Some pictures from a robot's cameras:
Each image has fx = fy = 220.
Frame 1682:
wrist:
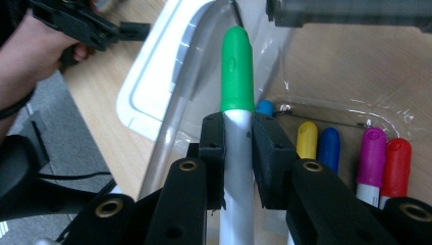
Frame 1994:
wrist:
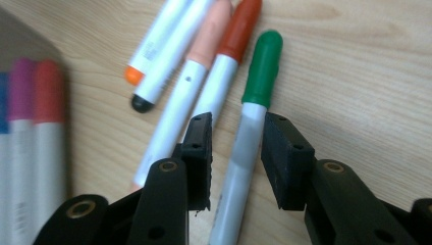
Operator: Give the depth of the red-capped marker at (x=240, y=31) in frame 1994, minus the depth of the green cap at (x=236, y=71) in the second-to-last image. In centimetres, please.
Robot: 2.2
